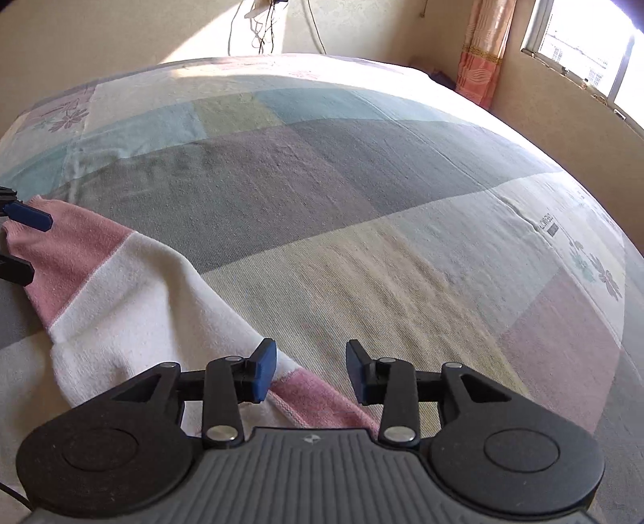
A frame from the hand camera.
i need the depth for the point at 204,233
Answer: The picture puts the point at 204,233 at a depth of 27 cm.
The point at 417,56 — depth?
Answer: The camera is separated from the point at 417,56 by 188 cm.
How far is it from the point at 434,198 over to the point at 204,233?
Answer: A straight line from the point at 434,198 to the point at 204,233 would be 29 cm long.
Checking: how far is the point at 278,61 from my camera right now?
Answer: The point at 278,61 lies at roughly 79 cm from the camera.
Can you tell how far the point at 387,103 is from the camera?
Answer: Along the camera's viewing axis, the point at 387,103 is 63 cm out.
